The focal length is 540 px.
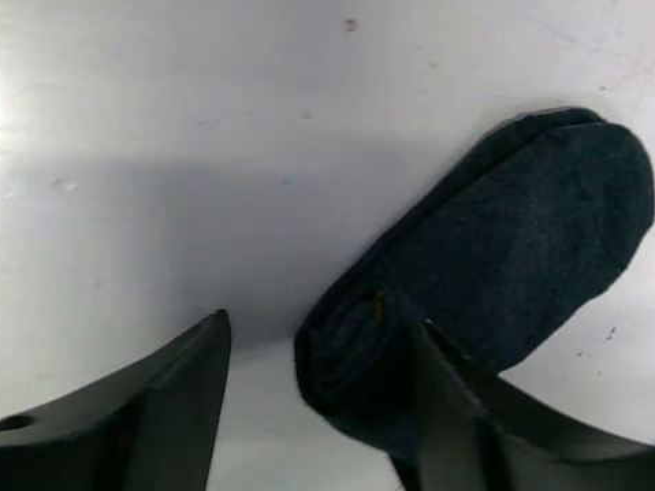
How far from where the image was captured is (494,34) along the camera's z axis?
13.9 centimetres

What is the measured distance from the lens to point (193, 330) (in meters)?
0.130

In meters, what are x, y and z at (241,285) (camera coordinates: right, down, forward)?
(-0.024, 0.011, 0.149)

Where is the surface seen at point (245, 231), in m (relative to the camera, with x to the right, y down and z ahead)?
(-0.022, -0.004, 0.142)

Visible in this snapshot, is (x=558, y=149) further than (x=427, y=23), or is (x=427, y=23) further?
(x=558, y=149)

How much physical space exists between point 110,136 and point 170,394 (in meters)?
0.059

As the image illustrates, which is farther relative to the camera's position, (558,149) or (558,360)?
(558,360)

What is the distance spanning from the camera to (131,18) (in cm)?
11.1

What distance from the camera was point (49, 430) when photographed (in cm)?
7.0

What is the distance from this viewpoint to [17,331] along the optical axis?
0.439 ft

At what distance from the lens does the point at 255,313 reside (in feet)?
0.508

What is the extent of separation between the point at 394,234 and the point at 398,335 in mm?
30

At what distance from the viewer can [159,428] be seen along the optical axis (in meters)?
0.093

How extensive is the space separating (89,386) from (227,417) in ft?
0.273

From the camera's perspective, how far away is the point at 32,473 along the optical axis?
2.17 inches

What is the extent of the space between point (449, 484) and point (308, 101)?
90mm

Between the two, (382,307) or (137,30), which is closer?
(137,30)
